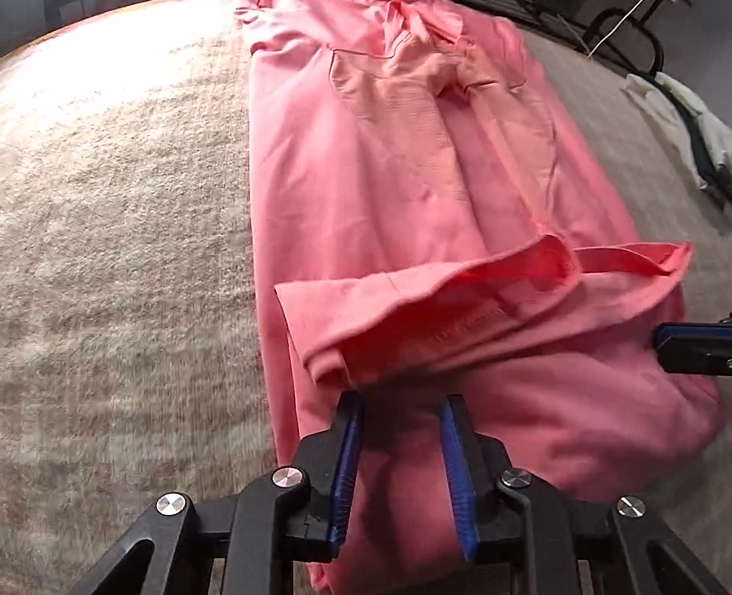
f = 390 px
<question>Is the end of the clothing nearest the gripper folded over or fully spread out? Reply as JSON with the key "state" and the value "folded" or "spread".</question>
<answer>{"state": "folded"}</answer>
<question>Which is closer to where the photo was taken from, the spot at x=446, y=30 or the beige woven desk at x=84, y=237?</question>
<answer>the beige woven desk at x=84, y=237</answer>
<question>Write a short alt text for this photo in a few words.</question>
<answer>Gripper jaws over pink clothing</answer>
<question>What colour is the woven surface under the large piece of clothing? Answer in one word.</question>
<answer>Beige</answer>
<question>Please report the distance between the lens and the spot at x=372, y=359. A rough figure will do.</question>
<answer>0.11m</answer>
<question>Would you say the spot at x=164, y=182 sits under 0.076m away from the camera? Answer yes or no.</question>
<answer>no</answer>
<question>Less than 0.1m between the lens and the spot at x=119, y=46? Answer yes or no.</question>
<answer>no</answer>
